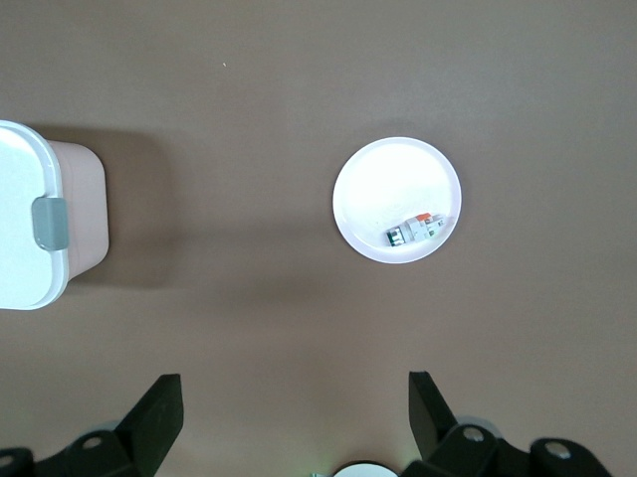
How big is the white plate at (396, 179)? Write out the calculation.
True span: about 18.6 cm
Edges: (332, 200), (461, 200)
Span in pixels = 461 - 332 = 129 px
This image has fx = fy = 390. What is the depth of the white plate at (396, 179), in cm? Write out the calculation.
Depth = focal length * true span / span in pixels = 390 * 18.6 / 129 = 56.2 cm
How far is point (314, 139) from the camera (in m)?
0.568
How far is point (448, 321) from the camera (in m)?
0.606
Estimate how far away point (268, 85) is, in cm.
55.8
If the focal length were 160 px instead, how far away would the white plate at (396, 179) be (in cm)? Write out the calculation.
Depth = focal length * true span / span in pixels = 160 * 18.6 / 129 = 23.1 cm
